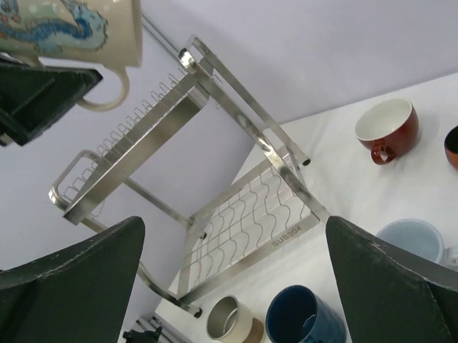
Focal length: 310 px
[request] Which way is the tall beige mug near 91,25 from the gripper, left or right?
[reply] Left, judging by the image.
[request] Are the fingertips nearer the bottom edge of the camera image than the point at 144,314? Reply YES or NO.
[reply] NO.
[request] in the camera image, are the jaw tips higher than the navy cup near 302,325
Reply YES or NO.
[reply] YES.
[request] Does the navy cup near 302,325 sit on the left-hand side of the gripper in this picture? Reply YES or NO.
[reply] NO
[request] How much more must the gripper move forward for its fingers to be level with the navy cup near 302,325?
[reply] Close to 5.3 centimetres.
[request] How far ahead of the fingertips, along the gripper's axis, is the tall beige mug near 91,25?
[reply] About 17.2 centimetres along the axis.
